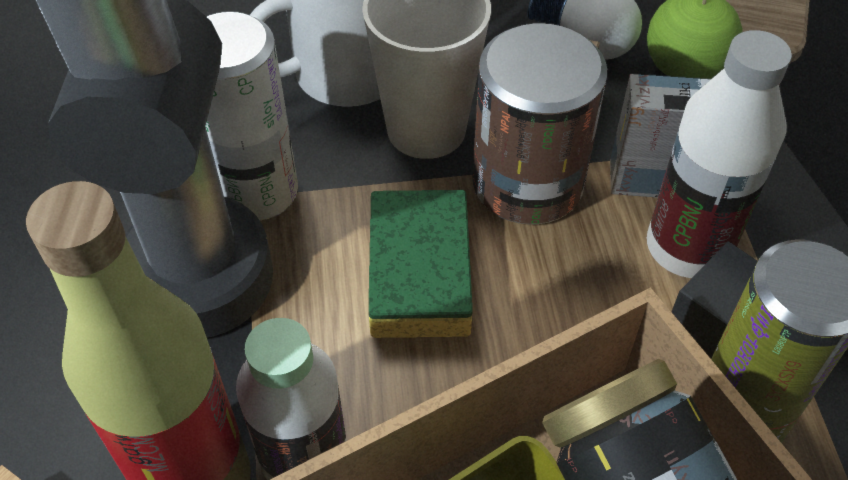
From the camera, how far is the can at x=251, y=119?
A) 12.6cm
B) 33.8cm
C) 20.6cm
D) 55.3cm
D) 55.3cm
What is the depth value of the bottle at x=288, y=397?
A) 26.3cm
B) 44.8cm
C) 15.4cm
B) 44.8cm
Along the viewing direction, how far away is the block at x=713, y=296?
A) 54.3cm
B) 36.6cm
A) 54.3cm
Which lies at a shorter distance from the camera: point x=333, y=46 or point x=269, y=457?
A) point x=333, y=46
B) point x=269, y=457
B) point x=269, y=457
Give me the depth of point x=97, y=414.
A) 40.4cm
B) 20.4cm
A) 40.4cm
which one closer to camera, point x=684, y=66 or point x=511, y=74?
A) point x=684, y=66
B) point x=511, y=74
B) point x=511, y=74
